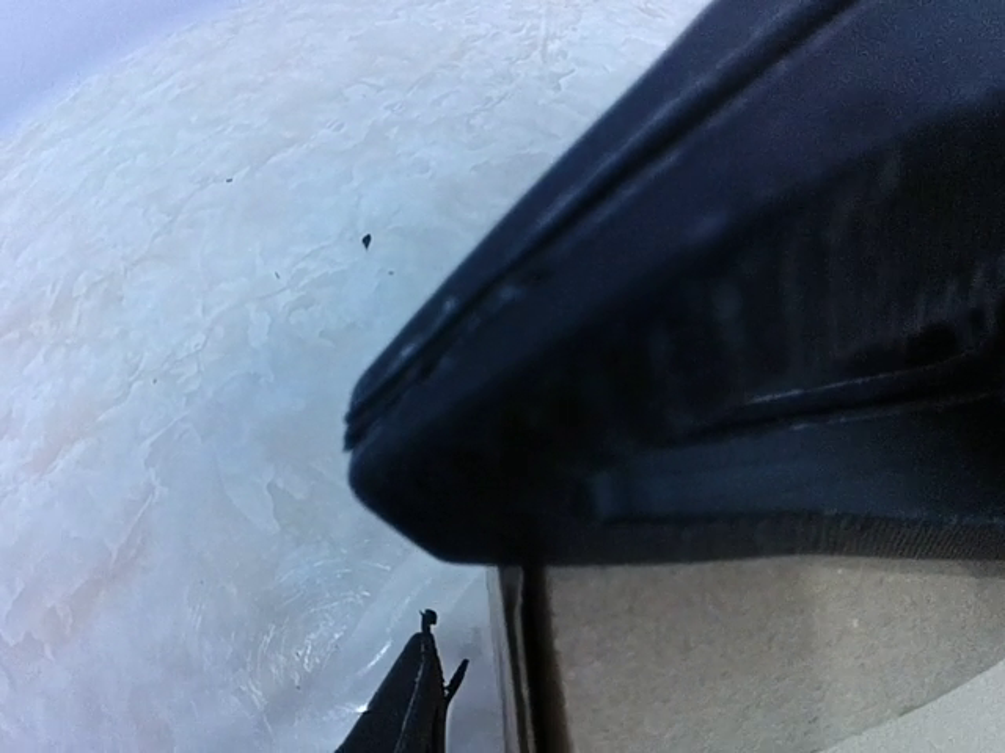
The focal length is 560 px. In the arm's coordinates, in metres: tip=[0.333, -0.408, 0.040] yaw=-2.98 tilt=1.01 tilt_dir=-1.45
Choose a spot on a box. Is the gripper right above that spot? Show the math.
Box: at (796, 654)
Where the gripper would land: (510, 651)
Error right in the picture ≈ 0.077 m
Error up in the picture ≈ -0.006 m
Picture right, in the arm's axes = (cos(yaw), sin(yaw)) = (cos(-2.98), sin(-2.98)) = (-0.987, -0.161)
Picture up, in the arm's axes = (-sin(yaw), cos(yaw)) = (0.161, -0.987)
Move = error right * picture right + error up * picture up = 0.077 * (-0.987, -0.161) + (-0.006) * (0.161, -0.987) = (-0.077, -0.006) m
Goal = tip + move = (0.333, -0.408) + (-0.077, -0.006) = (0.256, -0.414) m
Distance to move = sqrt((-0.077)^2 + (-0.006)^2) = 0.077 m
Lined up (within 0.02 m)? 0.077 >= 0.02, so no
